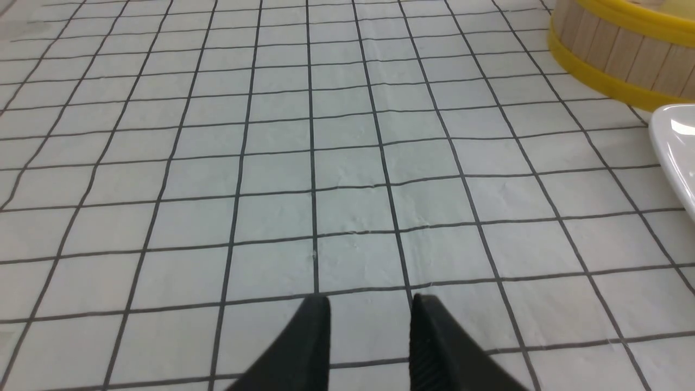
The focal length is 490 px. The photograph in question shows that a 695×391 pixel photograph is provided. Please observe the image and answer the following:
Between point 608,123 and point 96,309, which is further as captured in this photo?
point 608,123

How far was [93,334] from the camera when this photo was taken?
246 mm

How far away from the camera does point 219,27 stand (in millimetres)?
483

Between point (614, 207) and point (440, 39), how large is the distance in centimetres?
23.6

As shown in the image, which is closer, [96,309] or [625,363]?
[625,363]

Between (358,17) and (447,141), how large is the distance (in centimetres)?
21.4

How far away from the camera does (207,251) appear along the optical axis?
0.926 feet

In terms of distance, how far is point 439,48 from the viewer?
447mm

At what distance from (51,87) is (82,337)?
25.9 centimetres

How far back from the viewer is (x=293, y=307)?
25.5 centimetres

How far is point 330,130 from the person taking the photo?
0.362 meters

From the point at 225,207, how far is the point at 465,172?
157 millimetres

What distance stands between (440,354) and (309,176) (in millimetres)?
248

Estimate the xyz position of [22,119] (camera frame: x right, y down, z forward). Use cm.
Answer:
(-25.2, -6.4, 37.8)

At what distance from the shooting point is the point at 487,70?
0.417 meters

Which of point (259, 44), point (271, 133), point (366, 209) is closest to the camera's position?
point (366, 209)

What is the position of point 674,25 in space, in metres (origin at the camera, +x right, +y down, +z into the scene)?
(0.219, -0.119, 0.332)

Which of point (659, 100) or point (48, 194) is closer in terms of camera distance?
point (48, 194)

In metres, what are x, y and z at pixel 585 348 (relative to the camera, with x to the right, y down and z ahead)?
(0.112, 0.070, 0.236)

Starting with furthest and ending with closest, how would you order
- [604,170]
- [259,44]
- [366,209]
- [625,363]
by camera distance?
1. [259,44]
2. [604,170]
3. [366,209]
4. [625,363]

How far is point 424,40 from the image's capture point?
0.459 m

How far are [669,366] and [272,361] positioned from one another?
222mm

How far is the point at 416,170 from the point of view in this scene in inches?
12.95
